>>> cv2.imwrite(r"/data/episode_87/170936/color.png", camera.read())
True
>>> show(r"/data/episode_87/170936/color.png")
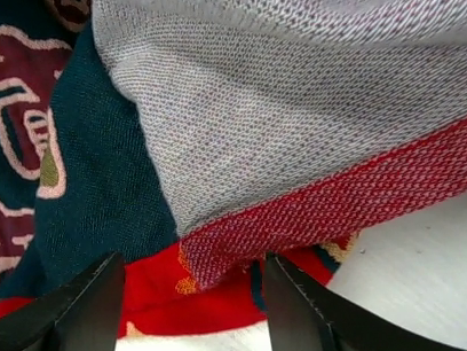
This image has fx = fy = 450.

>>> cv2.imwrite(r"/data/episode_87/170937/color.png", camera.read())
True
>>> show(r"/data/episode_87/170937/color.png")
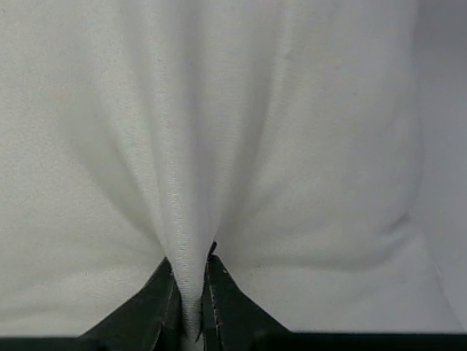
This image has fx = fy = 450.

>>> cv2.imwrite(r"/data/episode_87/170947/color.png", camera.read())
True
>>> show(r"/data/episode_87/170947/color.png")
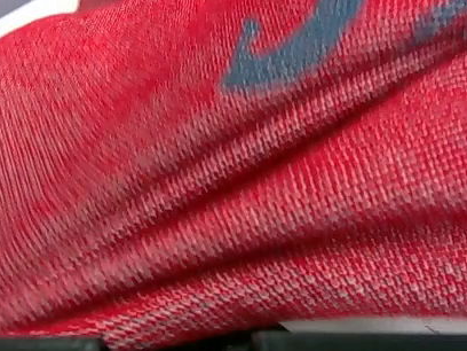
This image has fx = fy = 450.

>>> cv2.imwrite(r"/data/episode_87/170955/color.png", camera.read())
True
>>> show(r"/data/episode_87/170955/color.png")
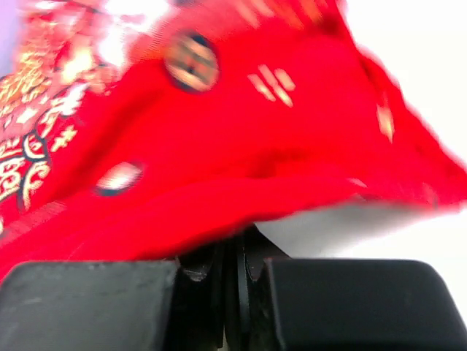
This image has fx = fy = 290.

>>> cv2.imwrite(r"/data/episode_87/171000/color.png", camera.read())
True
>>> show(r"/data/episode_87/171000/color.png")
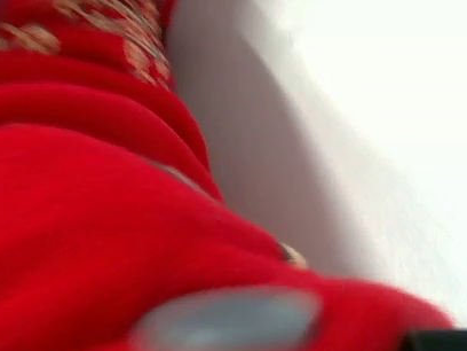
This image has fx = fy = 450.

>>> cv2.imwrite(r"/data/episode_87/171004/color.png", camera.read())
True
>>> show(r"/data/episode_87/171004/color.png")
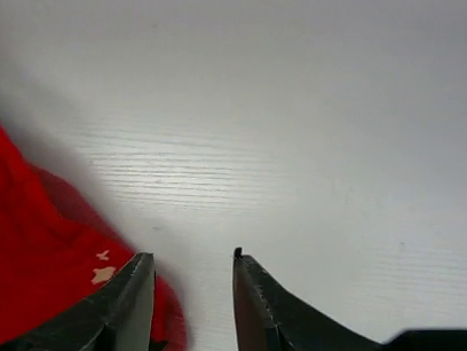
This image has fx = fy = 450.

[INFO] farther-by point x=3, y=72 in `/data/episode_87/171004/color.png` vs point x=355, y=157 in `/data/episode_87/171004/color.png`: 76 millimeters.
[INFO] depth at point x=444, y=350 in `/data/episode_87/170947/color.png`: 33 millimeters.
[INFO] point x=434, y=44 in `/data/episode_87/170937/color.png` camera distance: 485 millimeters.
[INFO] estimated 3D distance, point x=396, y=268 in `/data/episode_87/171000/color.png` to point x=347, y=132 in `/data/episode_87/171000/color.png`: 77 millimeters.
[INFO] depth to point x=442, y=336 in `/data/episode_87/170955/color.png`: 28 millimeters.
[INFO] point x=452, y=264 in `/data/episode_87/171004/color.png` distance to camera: 308 millimeters.
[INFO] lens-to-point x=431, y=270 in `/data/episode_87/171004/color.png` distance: 309 millimeters.
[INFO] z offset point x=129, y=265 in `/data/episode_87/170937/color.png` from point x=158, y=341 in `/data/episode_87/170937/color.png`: 62 millimeters.
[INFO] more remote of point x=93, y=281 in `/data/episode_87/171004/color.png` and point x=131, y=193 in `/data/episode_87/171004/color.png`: Point x=131, y=193 in `/data/episode_87/171004/color.png`.
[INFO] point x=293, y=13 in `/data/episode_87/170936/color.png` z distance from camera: 104 millimeters.
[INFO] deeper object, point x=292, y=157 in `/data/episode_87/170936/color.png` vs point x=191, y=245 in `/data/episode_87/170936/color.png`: Point x=191, y=245 in `/data/episode_87/170936/color.png`.
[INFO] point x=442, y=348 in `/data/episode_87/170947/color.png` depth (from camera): 33 millimeters.
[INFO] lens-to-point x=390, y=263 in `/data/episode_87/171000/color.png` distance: 215 millimeters.
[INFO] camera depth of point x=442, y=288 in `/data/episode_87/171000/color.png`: 196 millimeters.
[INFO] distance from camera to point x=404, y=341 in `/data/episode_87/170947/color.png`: 32 millimeters.
